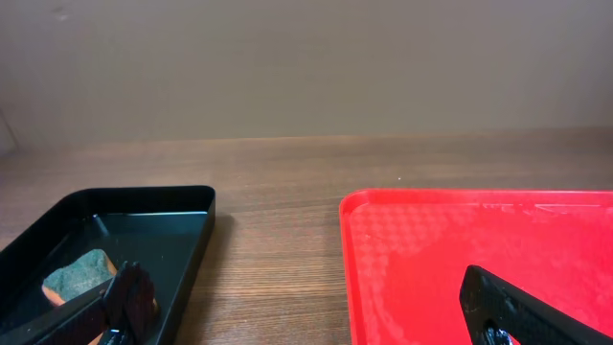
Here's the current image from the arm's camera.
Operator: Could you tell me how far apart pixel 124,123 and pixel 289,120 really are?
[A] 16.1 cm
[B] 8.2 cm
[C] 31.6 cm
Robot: C
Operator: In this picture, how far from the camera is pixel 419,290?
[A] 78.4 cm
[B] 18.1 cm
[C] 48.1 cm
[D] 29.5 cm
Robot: D
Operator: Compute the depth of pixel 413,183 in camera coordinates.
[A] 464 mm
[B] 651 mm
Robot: A
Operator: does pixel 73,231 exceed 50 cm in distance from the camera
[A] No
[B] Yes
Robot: A
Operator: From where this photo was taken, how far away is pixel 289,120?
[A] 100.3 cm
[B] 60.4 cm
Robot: B
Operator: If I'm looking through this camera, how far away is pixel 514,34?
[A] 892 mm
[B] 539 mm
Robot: B
